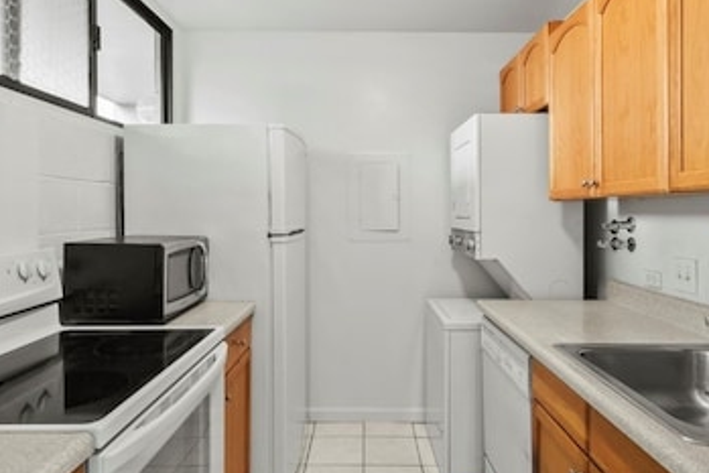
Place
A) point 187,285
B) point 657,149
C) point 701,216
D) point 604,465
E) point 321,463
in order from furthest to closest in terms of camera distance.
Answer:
point 321,463
point 187,285
point 701,216
point 657,149
point 604,465

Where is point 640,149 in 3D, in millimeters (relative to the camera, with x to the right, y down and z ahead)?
(918, -282, 1542)

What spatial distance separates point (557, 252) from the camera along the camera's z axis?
2.37m

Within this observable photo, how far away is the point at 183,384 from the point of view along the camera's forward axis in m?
1.38

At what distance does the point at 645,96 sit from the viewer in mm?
1509

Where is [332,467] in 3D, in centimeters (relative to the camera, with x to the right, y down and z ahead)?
(-11, 116, 256)

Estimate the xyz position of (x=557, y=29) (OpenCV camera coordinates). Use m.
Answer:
(0.91, -0.93, 2.14)

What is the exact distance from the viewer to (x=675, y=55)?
52.7 inches

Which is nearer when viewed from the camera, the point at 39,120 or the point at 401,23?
the point at 39,120

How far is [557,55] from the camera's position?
7.02 ft

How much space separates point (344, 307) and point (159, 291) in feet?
4.66

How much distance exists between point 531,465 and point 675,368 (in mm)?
552

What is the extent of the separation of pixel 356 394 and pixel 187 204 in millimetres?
1572

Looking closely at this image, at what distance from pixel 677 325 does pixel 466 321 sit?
86 cm

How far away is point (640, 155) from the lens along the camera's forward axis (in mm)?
1542

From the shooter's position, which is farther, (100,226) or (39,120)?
(100,226)

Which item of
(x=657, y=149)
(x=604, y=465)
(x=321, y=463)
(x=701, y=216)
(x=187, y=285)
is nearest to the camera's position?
(x=604, y=465)

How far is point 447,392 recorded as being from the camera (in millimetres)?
2352

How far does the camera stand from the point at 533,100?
239 cm

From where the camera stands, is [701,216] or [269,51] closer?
[701,216]

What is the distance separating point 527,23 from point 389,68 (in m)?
0.85

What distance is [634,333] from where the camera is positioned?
1.68 meters

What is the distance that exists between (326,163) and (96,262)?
4.96ft
